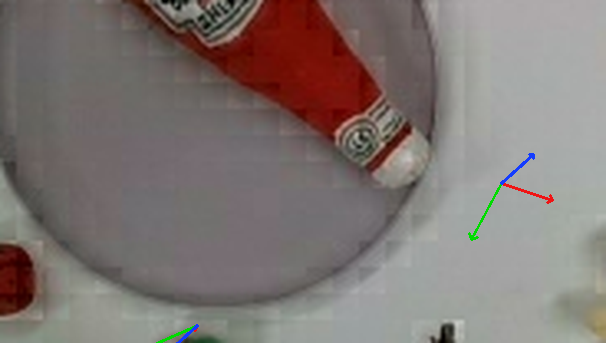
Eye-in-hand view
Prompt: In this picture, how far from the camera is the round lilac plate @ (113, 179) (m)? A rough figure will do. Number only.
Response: 0.60

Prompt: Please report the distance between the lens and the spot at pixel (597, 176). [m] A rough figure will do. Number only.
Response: 0.58

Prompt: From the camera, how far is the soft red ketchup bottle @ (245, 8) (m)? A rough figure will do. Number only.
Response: 0.53

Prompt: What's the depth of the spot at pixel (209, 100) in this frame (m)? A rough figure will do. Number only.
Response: 0.59

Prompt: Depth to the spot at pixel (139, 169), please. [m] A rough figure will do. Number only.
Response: 0.60

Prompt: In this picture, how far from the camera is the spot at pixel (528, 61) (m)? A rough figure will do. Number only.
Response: 0.58

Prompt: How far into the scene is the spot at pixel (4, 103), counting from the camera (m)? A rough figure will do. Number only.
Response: 0.60

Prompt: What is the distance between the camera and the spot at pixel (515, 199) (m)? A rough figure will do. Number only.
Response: 0.58

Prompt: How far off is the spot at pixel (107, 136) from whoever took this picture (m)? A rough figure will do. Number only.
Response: 0.60

